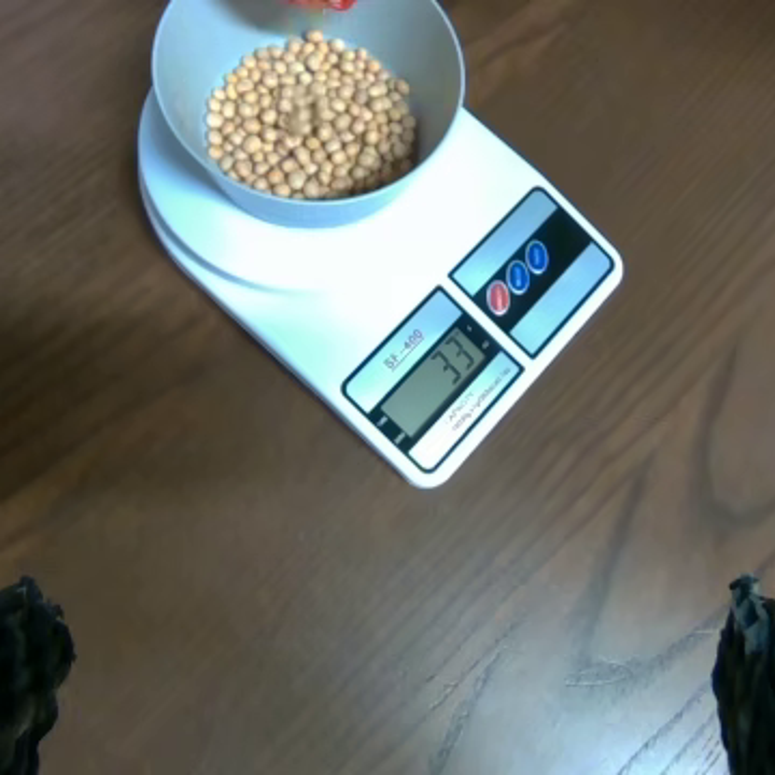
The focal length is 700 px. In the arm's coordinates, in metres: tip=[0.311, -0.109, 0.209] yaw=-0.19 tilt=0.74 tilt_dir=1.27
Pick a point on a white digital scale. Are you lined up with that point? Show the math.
White digital scale: at (457, 302)
Going straight down, the gripper lands at: (341, 603)
Offset right in the image ≈ 0.048 m
Offset up in the image ≈ 0.133 m
Image right, in the arm's axes = (cos(yaw), sin(yaw)) = (cos(-0.19), sin(-0.19)) = (0.982, -0.189)
Image up, in the arm's axes = (-sin(yaw), cos(yaw)) = (0.189, 0.982)
Move = offset right · image right + offset up · image up = 0.048 · (0.982, -0.189) + 0.133 · (0.189, 0.982) = (0.072, 0.122) m
New position = tip + move = (0.311, -0.109) + (0.072, 0.122) = (0.383, 0.013) m
Length of the move = √(0.072² + 0.122²) = 0.142 m
Lined up (within 0.02 m)? 0.142 ≥ 0.02, so no
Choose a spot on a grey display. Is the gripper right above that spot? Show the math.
Grey display: at (438, 362)
Going straight down, the gripper lands at: (341, 603)
Offset right in the image ≈ 0.039 m
Offset up in the image ≈ 0.105 m
Image right, in the arm's axes = (cos(yaw), sin(yaw)) = (cos(-0.19), sin(-0.19)) = (0.982, -0.189)
Image up, in the arm's axes = (-sin(yaw), cos(yaw)) = (0.189, 0.982)
Move = offset right · image right + offset up · image up = 0.039 · (0.982, -0.189) + 0.105 · (0.189, 0.982) = (0.058, 0.096) m
New position = tip + move = (0.311, -0.109) + (0.058, 0.096) = (0.369, -0.013) m
Length of the move = √(0.058² + 0.096²) = 0.112 m
Lined up (within 0.02 m)? 0.112 ≥ 0.02, so no
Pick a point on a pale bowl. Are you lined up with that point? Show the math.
Pale bowl: at (440, 119)
Going straight down, the gripper lands at: (341, 603)
Offset right in the image ≈ 0.032 m
Offset up in the image ≈ 0.194 m
Image right, in the arm's axes = (cos(yaw), sin(yaw)) = (cos(-0.19), sin(-0.19)) = (0.982, -0.189)
Image up, in the arm's axes = (-sin(yaw), cos(yaw)) = (0.189, 0.982)
Move = offset right · image right + offset up · image up = 0.032 · (0.982, -0.189) + 0.194 · (0.189, 0.982) = (0.068, 0.184) m
New position = tip + move = (0.311, -0.109) + (0.068, 0.184) = (0.379, 0.075) m
Length of the move = √(0.068² + 0.184²) = 0.196 m
Lined up (within 0.02 m)? 0.196 ≥ 0.02, so no
